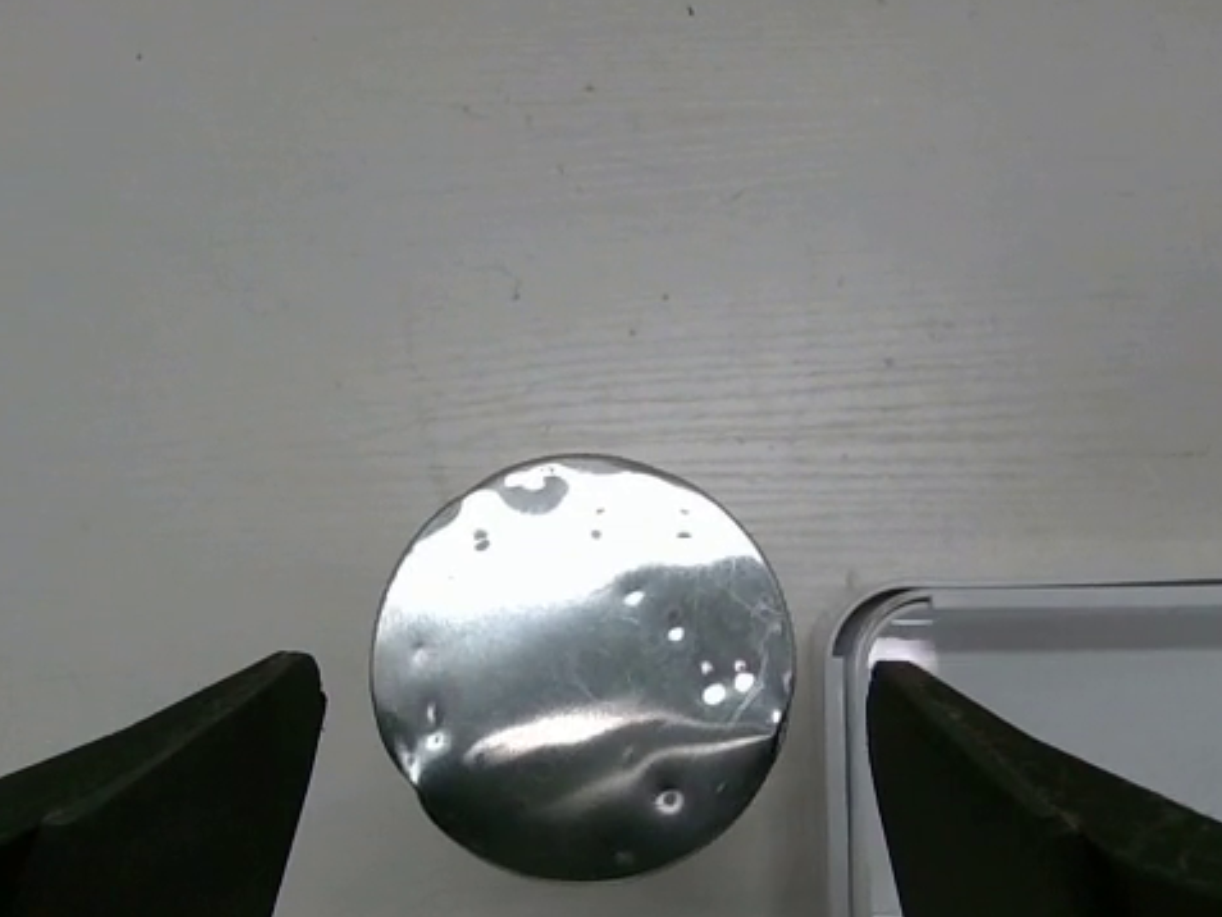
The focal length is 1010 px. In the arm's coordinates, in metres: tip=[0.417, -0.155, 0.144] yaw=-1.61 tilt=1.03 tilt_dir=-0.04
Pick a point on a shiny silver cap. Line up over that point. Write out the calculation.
Shiny silver cap: pixel (582, 659)
Going straight down, the gripper lands at: (587, 681)
Error right in the image ~ 0.000 m
Error up in the image ~ 0.002 m
Image right, in the arm's axes = (cos(yaw), sin(yaw)) = (cos(-1.61), sin(-1.61)) = (-0.039, -0.999)
Image up, in the arm's axes = (-sin(yaw), cos(yaw)) = (0.999, -0.039)
Move = error right * image right + error up * image up = 0.000 * (-0.039, -0.999) + 0.002 * (0.999, -0.039) = (0.002, 0.000) m
Target = tip + move = (0.417, -0.155) + (0.002, 0.000) = (0.419, -0.155) m
Distance to move = sqrt(0.002**2 + 0.000**2) = 0.002 m
Lined up to begin with (within 0.02 m)? 0.002 < 0.02, so yes
